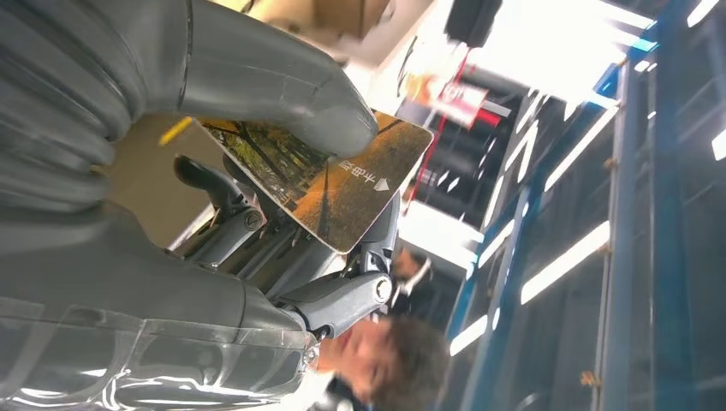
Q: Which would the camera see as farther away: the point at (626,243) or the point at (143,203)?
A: The point at (626,243) is the farther one.
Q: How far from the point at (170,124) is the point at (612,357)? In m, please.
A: Roughly 2.35 metres.
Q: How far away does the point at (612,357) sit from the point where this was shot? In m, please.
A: Around 1.95 metres.
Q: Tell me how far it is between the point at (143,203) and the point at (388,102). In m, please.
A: About 0.51 metres, straight-line.
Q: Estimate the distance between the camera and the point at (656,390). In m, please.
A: The point at (656,390) sits about 1.69 metres away.
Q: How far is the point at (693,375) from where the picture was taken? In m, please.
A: 1.59 metres from the camera.
